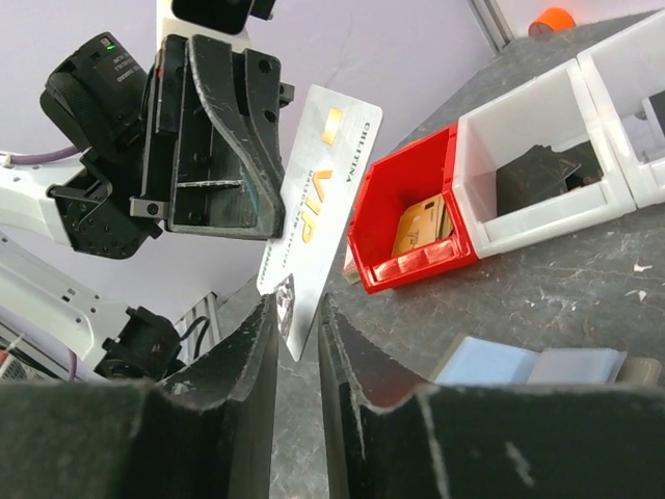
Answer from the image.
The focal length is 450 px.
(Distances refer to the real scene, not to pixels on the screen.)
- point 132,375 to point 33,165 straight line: 23.9 centimeters
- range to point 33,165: 35.2 centimeters
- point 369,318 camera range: 48.3 centimeters
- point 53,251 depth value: 72.6 centimeters
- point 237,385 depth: 7.4 centimeters
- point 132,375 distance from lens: 47.0 centimeters
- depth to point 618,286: 33.3 centimeters
